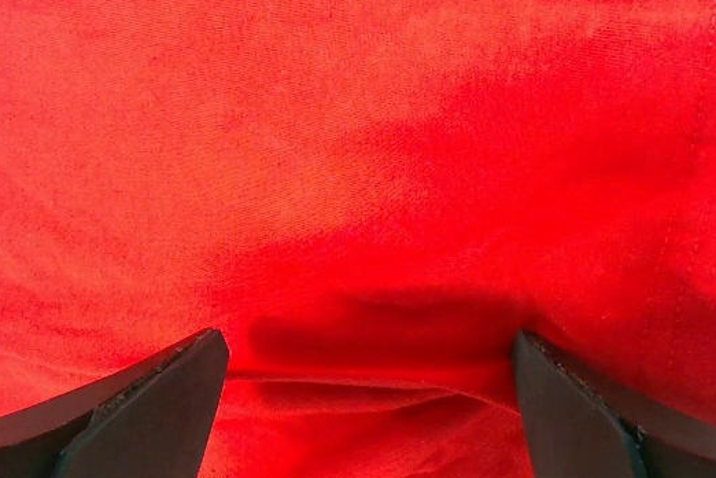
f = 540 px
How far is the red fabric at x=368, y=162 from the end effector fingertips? around 4.9 centimeters
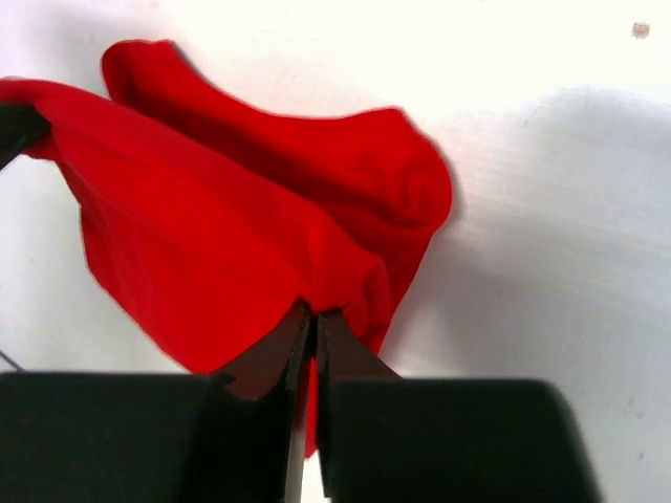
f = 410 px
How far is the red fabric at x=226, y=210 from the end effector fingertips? around 5.4 centimeters
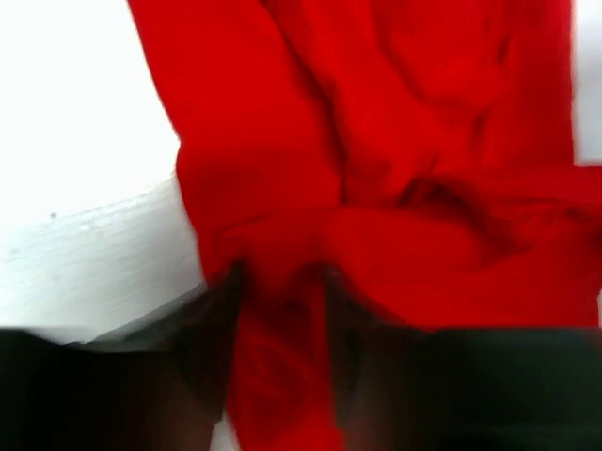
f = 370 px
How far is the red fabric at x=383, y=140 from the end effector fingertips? around 7.3 centimeters
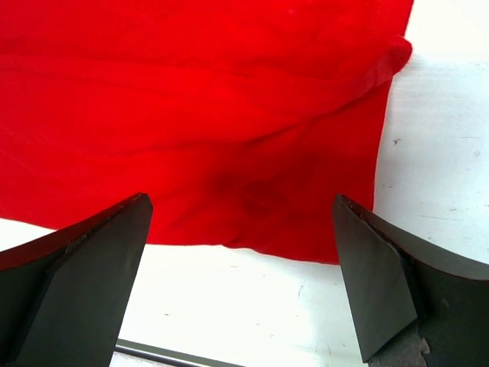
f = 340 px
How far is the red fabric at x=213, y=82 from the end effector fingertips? around 7.9 centimeters
